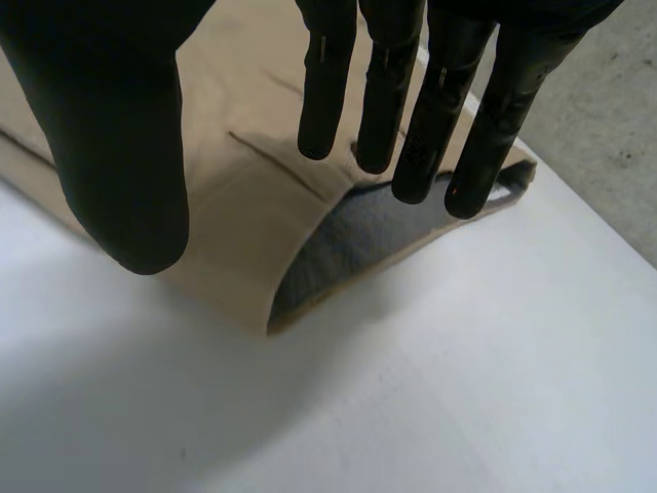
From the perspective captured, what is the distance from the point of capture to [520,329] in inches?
11.94

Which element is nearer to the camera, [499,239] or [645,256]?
[499,239]

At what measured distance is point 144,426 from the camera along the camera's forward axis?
0.152 metres

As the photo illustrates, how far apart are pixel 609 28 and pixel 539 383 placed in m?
0.516

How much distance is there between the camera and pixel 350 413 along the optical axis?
0.628 feet

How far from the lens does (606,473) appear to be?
0.868 ft

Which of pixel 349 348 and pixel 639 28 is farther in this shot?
pixel 639 28

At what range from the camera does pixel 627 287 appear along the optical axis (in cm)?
45.0

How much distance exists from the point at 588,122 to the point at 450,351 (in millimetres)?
499

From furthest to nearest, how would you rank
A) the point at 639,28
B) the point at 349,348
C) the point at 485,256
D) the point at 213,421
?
1. the point at 639,28
2. the point at 485,256
3. the point at 349,348
4. the point at 213,421

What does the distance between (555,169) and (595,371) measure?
0.373 metres

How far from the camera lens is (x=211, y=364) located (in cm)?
17.7

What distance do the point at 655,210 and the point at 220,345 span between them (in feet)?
1.998

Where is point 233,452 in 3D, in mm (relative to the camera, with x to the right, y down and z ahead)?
(-36, 83, 159)

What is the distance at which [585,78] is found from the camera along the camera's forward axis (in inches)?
22.10

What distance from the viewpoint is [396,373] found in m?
0.218

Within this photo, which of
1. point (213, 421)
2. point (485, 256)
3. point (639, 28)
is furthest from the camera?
point (639, 28)

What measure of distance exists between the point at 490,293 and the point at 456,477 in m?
0.142

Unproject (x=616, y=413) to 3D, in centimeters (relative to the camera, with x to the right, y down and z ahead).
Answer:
(22.4, 13.1, 30.8)

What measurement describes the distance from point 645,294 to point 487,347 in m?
0.325

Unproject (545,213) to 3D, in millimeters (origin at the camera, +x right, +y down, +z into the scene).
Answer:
(261, -35, 476)

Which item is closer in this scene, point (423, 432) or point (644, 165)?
point (423, 432)

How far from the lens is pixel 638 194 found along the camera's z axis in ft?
1.788
